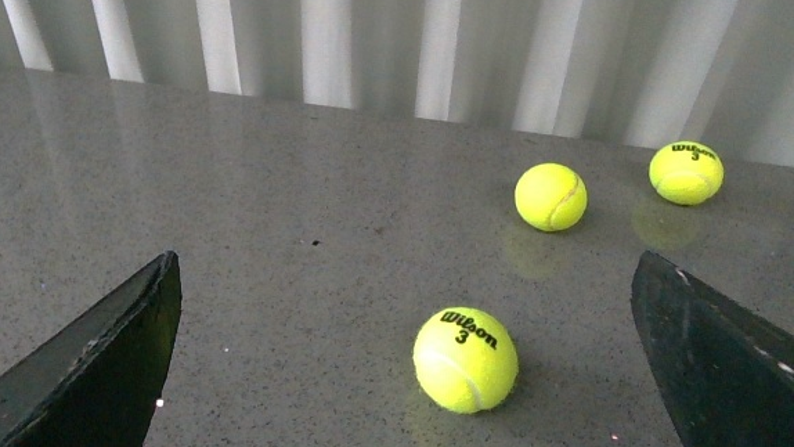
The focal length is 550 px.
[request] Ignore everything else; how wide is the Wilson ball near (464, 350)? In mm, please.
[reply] 68 mm
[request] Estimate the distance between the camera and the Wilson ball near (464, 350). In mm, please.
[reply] 356 mm
